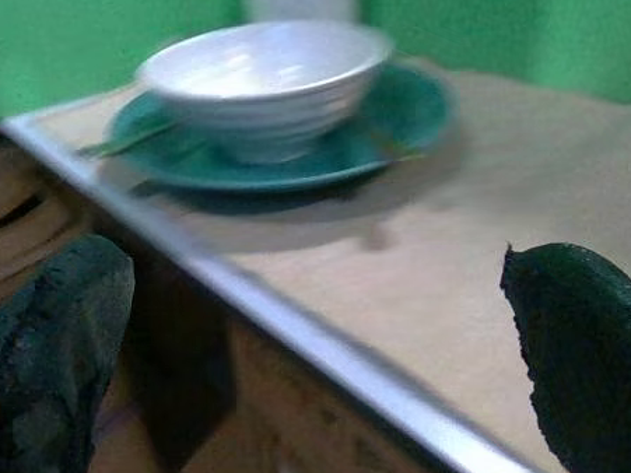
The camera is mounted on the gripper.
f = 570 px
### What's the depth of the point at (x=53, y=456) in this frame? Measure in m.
0.067

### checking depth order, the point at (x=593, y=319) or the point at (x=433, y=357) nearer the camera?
point at (x=593, y=319)

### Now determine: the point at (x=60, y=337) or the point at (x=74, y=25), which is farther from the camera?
point at (x=74, y=25)

